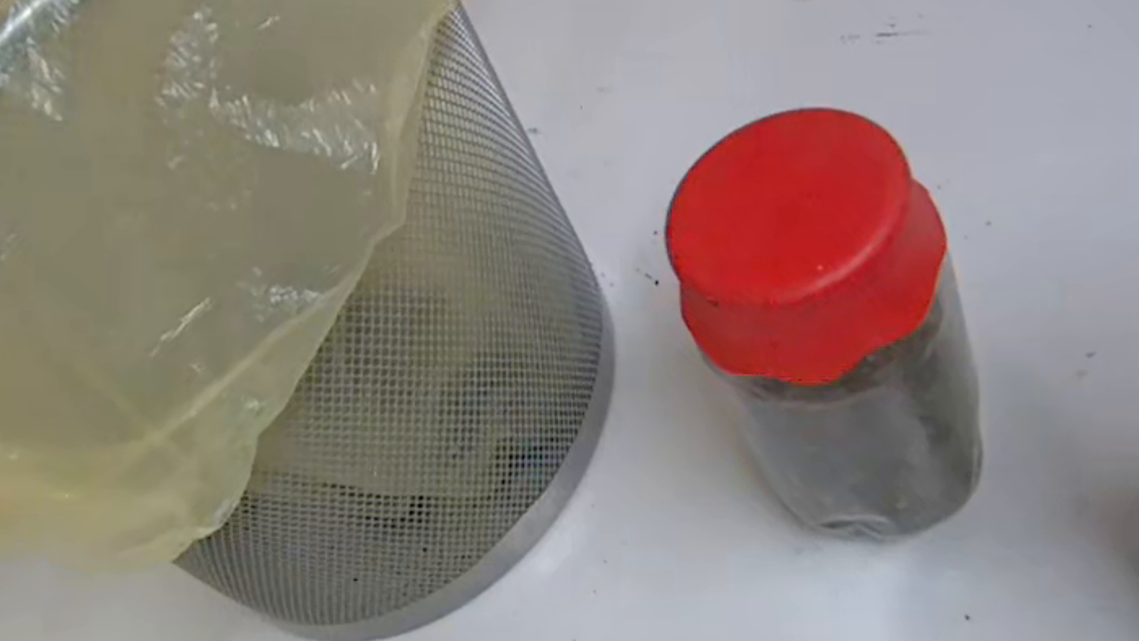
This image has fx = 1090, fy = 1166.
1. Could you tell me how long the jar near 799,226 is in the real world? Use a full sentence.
Measured along its longest side, the jar near 799,226 is about 13.1cm.
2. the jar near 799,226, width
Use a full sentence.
Width-wise, the jar near 799,226 comes in at 6.6cm.
